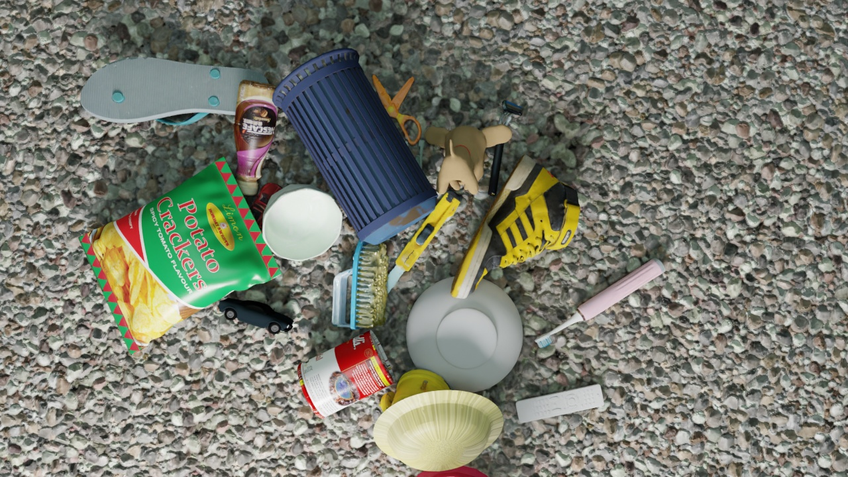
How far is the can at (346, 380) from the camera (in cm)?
88.3
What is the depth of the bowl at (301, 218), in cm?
89.5
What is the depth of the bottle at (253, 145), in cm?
90.2
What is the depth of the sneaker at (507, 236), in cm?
88.0
